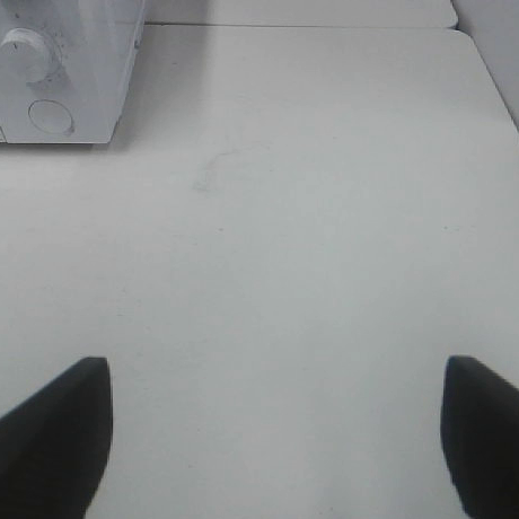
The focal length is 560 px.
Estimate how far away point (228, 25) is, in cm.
68.8
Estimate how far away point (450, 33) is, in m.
0.69
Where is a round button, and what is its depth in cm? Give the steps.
Location: (49, 115)
Edges: (29, 117), (71, 117)
Size in the image = 71 - 29 = 42 px
True size ≈ 3.5 cm
Distance from the camera = focal length · true size / size in the image = 560 · 3.5 / 42 = 46.7 cm
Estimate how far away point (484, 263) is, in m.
0.46
